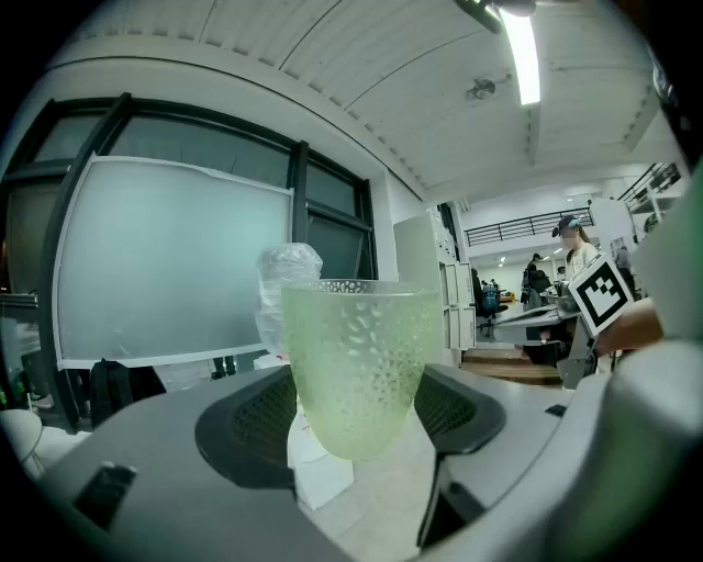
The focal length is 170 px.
From the camera's viewpoint, is the point at (414, 236) closer in than the point at (255, 175)? Answer: no
Distance of the point at (428, 190) from the lens, in cm? Answer: 264.2 centimeters
Camera-wise, the point at (221, 353) or the point at (401, 351), which is closer? Answer: the point at (401, 351)
Which one is more distant from the lens: the point at (349, 193) or the point at (215, 229)? Answer: the point at (349, 193)
How far is it from the point at (428, 190) over to the point at (401, 351), in cm? Answer: 336.0 centimeters
